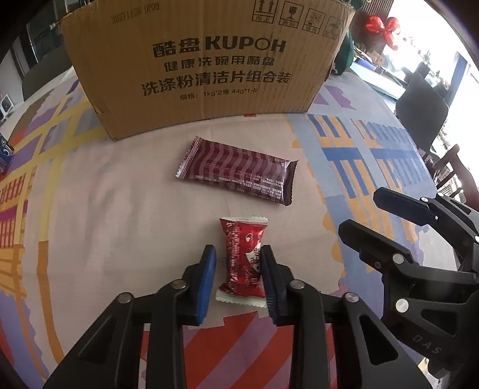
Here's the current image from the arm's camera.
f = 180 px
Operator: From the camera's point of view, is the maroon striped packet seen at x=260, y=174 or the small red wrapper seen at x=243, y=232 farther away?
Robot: The maroon striped packet
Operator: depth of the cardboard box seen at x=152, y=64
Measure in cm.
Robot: ~9.6 centimeters
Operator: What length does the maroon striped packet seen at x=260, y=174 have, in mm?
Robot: ~94 millimeters
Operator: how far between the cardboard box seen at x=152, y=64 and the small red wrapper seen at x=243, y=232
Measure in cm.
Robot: ~14.0 centimeters
